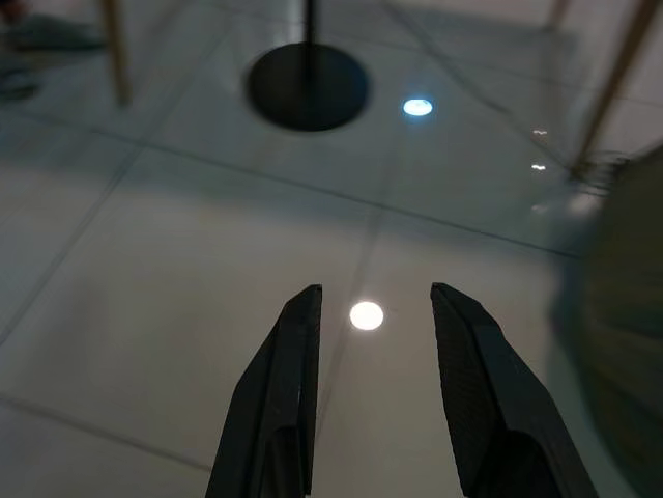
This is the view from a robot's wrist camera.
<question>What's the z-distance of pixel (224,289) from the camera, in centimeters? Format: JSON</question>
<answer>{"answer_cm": 82.6}</answer>
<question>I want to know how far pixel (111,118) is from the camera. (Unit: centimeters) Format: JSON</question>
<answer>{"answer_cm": 104.1}</answer>
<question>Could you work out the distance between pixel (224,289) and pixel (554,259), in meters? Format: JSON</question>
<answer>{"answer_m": 0.675}</answer>
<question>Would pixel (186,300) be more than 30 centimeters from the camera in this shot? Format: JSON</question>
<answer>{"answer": true}</answer>
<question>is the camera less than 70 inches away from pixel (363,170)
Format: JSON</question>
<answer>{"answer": true}</answer>
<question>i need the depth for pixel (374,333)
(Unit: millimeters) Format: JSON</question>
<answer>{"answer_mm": 793}</answer>
